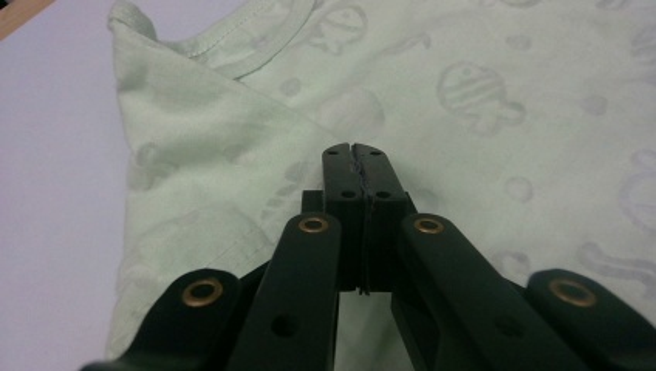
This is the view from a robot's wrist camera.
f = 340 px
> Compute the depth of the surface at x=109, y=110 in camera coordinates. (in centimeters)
15.7 centimeters
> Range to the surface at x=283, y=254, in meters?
0.066 meters
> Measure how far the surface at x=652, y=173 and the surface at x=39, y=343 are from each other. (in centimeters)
19.6 centimeters
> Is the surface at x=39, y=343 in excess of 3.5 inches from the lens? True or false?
True
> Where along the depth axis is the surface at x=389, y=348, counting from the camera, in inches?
3.4 inches
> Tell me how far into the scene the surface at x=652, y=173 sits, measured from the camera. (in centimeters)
9.5 centimeters
